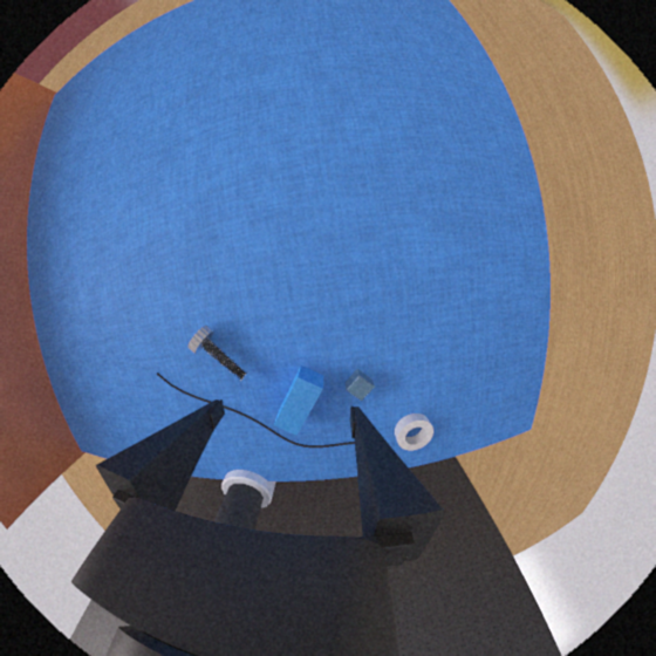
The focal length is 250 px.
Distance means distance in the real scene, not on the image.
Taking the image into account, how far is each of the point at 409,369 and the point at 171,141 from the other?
476 mm

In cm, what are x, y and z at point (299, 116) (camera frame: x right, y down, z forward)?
(-3.7, -27.4, 24.4)

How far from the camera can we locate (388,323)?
304 millimetres

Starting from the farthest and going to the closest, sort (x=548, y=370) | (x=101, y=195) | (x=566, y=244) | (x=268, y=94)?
1. (x=548, y=370)
2. (x=566, y=244)
3. (x=101, y=195)
4. (x=268, y=94)

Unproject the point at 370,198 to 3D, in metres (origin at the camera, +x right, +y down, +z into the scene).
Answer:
(0.051, -0.154, 0.270)

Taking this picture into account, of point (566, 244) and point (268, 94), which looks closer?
point (268, 94)

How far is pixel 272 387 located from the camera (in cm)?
32.4

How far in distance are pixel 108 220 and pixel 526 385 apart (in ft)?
2.44

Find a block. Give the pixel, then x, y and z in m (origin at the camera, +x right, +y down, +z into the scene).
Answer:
[299, 400], at (-0.034, 0.084, 0.286)

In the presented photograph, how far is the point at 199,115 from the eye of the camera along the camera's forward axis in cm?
23.8

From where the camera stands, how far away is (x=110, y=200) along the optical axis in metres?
0.26

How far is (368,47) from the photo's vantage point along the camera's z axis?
0.682ft

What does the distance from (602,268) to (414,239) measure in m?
2.39

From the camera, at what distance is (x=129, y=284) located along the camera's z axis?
293 mm

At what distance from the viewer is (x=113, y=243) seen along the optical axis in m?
0.28

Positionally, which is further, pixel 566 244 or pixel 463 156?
pixel 566 244

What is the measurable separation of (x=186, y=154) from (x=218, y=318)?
241 millimetres

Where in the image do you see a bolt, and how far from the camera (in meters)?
(213, 350), 0.289 meters

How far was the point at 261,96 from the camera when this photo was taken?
234mm
